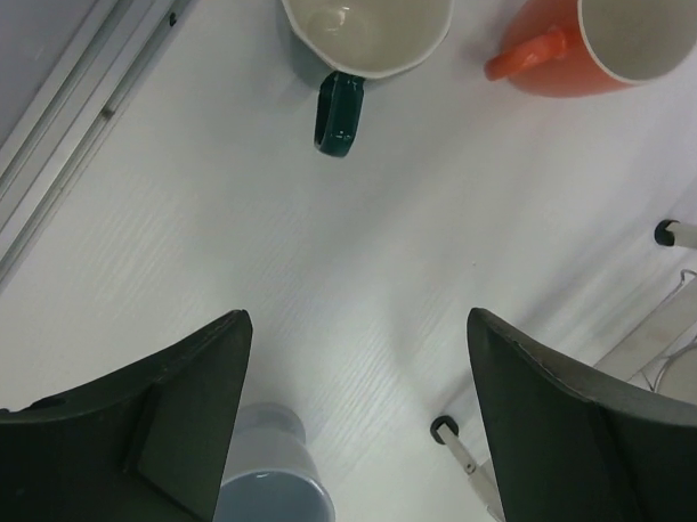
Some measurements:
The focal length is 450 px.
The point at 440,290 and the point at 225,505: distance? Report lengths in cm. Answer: 21.1 centimetres.
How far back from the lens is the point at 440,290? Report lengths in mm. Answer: 353 millimetres.
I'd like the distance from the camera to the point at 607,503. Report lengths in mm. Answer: 65 millimetres.
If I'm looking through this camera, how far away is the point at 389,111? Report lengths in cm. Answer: 32.0 centimetres.
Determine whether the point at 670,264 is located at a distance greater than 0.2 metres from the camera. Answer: Yep.
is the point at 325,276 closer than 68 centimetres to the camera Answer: Yep.
